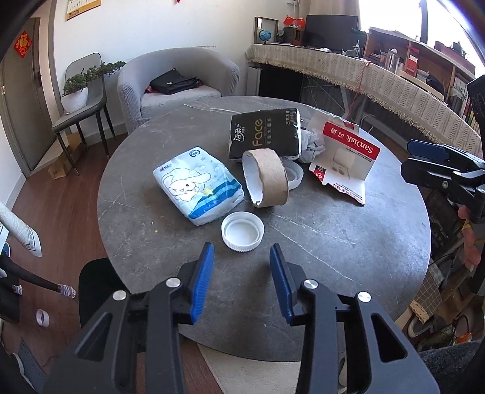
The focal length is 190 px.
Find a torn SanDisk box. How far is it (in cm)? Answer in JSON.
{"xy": [346, 158], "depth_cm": 20.3}
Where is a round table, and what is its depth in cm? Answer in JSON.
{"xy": [333, 242], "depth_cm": 13.9}
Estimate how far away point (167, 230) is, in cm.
14.0
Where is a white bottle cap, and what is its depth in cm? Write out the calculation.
Pixel: (242, 231)
Opposite edges: (221, 232), (264, 232)
Apparent size = 264 - 221 = 43 px
Physical size ≈ 3.2 cm
Depth = focal length × physical size / apparent size = 190 × 3.2 / 43 = 14.1 cm
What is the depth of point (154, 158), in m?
0.208
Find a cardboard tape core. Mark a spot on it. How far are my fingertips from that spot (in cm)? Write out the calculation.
Where the fingertips would meet: at (240, 249), depth ≈ 13.1 cm
Cardboard tape core: at (265, 178), depth ≈ 13.4 cm
Ahead = object depth - fingertip depth = 13.4 - 13.1 = 0.3 cm
Right of the fingertips ≈ 1.8 cm
Down from the fingertips ≈ -5.1 cm
Straight-line distance = √(ahead² + right² + down²) = √(0.3² + 1.8² + (-5.1)²) = 5.4 cm
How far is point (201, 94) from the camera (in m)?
0.934
